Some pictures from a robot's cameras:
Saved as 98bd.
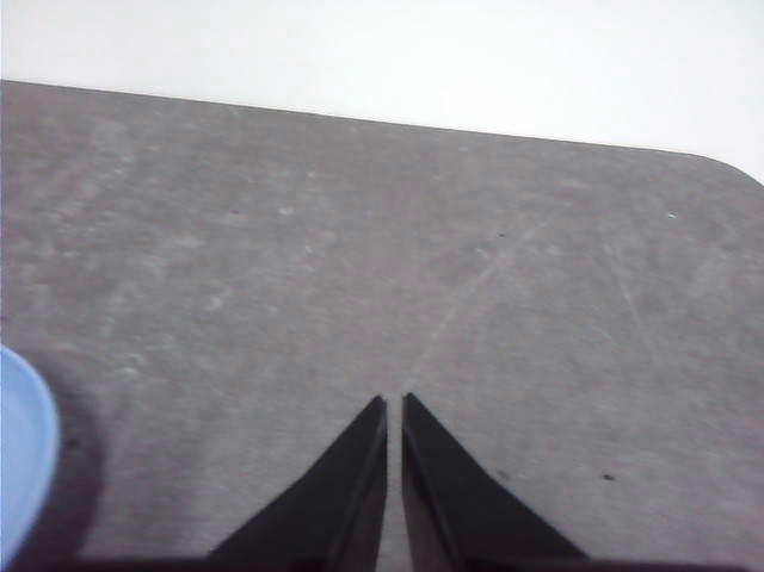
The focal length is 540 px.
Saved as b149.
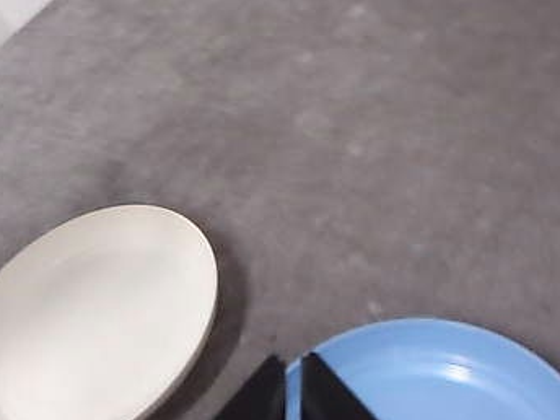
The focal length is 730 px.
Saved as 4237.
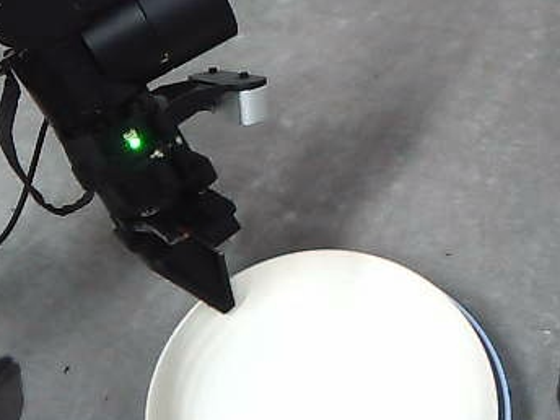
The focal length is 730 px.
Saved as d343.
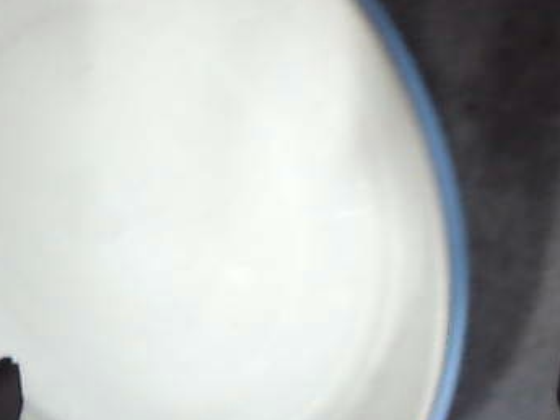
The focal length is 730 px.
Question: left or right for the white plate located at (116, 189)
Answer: With the gripper as reference, the white plate located at (116, 189) sits to the left.

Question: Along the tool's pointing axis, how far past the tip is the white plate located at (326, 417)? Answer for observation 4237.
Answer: For the fingertips to be even with the white plate located at (326, 417), the arm must advance 0.27 meters.

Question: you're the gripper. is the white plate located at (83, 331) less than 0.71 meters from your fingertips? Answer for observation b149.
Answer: Yes.

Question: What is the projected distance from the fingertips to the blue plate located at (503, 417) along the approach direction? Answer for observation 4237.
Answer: The fingertips would come level with the blue plate located at (503, 417) after a forward move of 0.25 meters.

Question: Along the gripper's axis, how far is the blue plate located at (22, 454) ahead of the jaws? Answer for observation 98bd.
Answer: For the fingertips to be even with the blue plate located at (22, 454), the arm must advance 0.08 meters.

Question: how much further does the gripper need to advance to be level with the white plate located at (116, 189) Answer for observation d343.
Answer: The remaining forward travel before the fingers are even with the white plate located at (116, 189) is 0.10 meters.

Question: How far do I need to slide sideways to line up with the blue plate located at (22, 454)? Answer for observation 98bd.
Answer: Measured sideways from the fingers, the position of the blue plate located at (22, 454) is 0.16 meters to the left.

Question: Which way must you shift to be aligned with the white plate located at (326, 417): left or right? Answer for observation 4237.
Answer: The lateral correction needed for the white plate located at (326, 417) is to the right.

